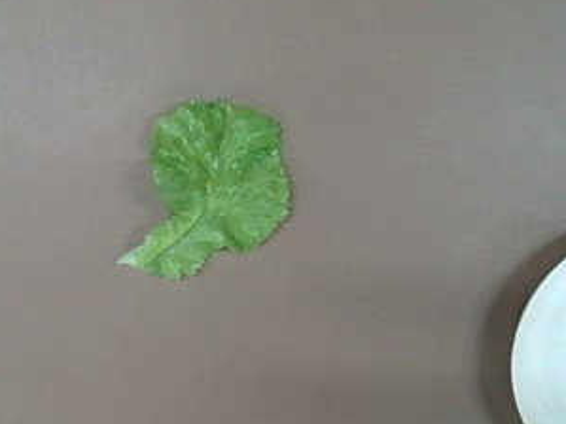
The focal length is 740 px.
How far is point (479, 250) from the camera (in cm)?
60.6
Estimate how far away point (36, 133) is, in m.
0.612
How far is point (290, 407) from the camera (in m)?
0.632
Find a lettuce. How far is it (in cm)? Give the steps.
Position in the image: (214, 148)
Opposite edges: (194, 273), (237, 106)
Size in pixels = √((237 - 194)² + (273 - 106)²) = 172 px
Actual size ≈ 14.1 cm
Depth = focal length · actual size / size in pixels = 740 · 14.1 / 172 = 60.7 cm
